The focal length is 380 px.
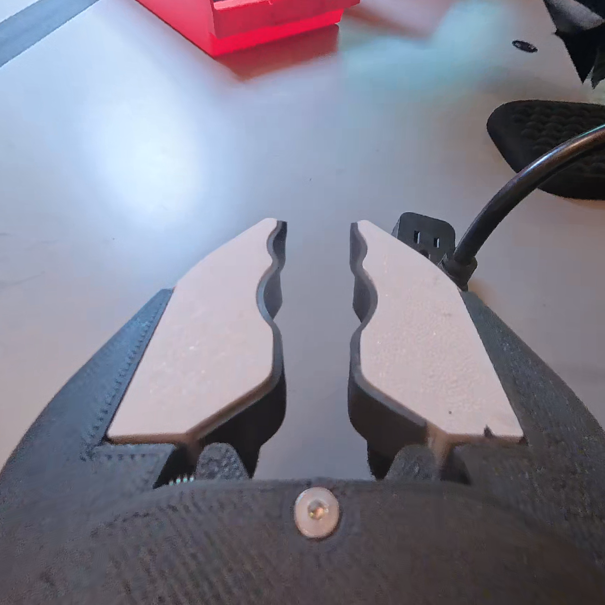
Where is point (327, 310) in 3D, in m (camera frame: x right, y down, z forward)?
(0.016, 0.003, 0.231)

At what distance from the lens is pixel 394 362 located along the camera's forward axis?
0.08 m

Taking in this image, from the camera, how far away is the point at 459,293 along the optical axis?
93 millimetres

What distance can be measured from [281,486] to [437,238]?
0.21 m

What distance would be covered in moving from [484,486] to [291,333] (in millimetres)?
166

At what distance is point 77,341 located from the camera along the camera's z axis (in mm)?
207

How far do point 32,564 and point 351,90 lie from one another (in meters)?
0.40

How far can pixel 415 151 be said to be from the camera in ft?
1.04

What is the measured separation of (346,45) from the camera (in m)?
0.41

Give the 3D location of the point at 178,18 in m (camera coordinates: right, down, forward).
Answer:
(-0.125, -0.289, 0.356)

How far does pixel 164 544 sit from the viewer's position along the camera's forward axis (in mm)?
52

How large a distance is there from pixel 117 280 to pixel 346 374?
0.14m

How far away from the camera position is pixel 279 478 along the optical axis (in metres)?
0.19

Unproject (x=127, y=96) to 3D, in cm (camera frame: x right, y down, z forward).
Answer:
(-14.8, -17.7, 31.1)

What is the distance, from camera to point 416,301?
9.1cm

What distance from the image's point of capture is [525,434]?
65 mm
